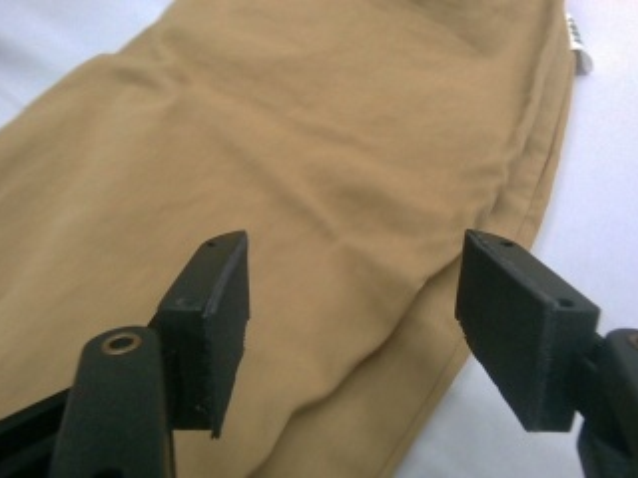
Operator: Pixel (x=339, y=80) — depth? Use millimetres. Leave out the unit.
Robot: 176
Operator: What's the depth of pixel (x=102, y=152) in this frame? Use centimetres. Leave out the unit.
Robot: 15.7
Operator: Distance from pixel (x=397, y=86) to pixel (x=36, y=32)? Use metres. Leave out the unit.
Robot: 0.192
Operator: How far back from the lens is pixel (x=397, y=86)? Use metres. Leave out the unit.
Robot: 0.175
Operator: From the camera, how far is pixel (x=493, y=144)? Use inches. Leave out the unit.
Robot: 6.2
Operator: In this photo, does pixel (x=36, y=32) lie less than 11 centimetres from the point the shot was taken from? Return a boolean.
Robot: false
